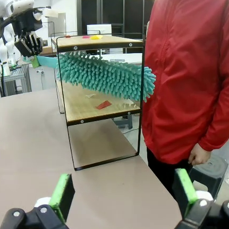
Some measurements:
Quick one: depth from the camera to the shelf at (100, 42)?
41.4 centimeters
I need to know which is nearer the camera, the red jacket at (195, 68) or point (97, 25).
the red jacket at (195, 68)
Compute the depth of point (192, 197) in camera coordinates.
9.8 centimeters
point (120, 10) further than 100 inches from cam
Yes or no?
yes
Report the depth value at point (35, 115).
84.9 centimeters
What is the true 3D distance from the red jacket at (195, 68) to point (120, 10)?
731.4 centimeters
